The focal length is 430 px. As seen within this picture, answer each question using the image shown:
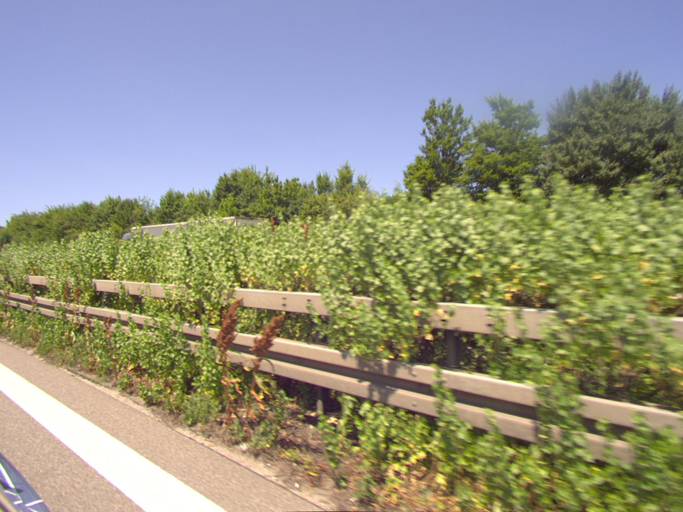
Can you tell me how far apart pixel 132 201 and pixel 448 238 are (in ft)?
243

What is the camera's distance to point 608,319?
2.13 meters

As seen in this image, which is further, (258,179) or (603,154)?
(258,179)

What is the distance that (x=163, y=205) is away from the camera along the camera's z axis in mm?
54632

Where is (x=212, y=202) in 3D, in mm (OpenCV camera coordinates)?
(-15160, -6080, 49836)

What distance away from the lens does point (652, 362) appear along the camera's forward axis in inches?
81.1

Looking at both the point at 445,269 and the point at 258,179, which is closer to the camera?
the point at 445,269

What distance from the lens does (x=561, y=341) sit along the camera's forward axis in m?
2.36

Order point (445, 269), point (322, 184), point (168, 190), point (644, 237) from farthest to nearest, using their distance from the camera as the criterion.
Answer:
point (168, 190)
point (322, 184)
point (445, 269)
point (644, 237)

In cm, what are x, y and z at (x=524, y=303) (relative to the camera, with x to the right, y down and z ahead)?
(118, 30, 275)

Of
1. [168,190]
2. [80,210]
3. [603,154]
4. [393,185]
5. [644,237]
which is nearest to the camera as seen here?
[644,237]

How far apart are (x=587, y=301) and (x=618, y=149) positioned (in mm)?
24266

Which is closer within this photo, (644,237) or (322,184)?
(644,237)

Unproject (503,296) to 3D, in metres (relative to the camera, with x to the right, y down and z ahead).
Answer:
(1.06, 0.26, 2.81)

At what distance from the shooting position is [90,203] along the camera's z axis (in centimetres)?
7834

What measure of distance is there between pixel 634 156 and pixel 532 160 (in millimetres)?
5243

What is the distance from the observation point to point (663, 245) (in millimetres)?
2363

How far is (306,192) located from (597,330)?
39911 mm

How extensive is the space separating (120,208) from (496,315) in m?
74.0

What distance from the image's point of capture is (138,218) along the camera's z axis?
200 ft

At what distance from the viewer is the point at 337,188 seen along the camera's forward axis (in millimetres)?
38191

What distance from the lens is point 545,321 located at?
249cm

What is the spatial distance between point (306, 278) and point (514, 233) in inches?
83.6
